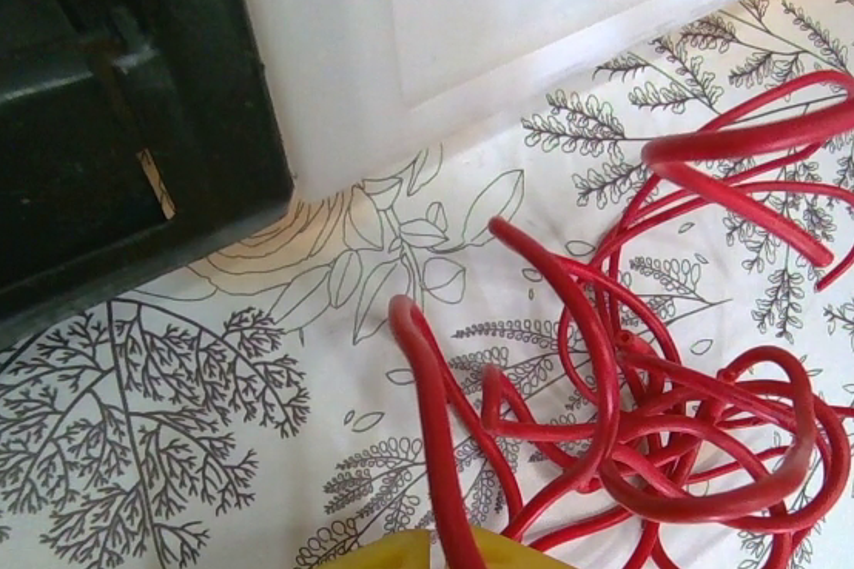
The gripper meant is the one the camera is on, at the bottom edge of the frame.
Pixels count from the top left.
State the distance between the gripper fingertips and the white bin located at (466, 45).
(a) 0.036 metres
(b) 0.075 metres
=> b
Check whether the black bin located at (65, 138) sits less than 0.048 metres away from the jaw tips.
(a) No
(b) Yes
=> a
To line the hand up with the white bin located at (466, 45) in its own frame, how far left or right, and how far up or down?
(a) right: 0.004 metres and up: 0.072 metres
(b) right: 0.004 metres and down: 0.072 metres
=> a
